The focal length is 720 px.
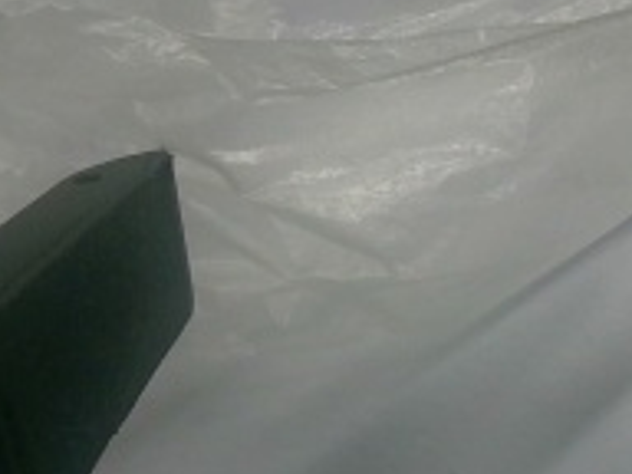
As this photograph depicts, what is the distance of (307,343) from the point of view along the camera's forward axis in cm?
13.9

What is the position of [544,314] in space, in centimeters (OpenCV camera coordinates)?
(4.3, 1.5, 13.0)

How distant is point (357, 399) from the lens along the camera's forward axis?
128 millimetres

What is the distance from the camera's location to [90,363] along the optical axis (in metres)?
0.083

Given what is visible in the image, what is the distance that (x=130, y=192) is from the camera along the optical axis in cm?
9.0

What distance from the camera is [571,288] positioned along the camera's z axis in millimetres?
132

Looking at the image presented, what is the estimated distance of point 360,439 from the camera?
0.124m

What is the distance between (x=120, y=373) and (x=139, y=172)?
0.024m

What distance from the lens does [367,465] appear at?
0.120 meters

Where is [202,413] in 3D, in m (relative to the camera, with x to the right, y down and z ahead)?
(-0.019, 0.031, 0.134)

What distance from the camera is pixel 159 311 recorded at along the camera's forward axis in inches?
3.85

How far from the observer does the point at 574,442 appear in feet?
0.376

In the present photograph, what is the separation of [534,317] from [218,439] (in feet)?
0.197

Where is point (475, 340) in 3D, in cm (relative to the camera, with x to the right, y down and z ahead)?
(2.9, 1.9, 13.0)

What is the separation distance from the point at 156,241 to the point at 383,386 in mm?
53
